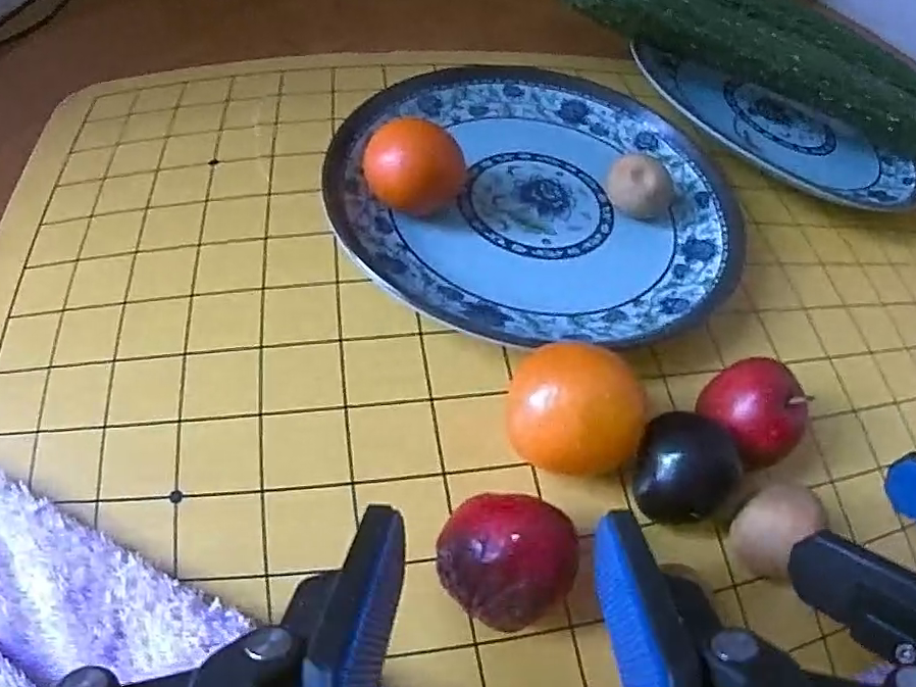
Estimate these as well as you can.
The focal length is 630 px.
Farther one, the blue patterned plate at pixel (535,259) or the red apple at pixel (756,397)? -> The blue patterned plate is the farther one.
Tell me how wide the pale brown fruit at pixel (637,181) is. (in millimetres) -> Roughly 25 mm.
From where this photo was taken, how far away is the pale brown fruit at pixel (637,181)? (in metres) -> Its depth is about 0.203 m.
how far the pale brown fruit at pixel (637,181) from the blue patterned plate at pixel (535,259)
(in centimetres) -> Roughly 4.6 cm.
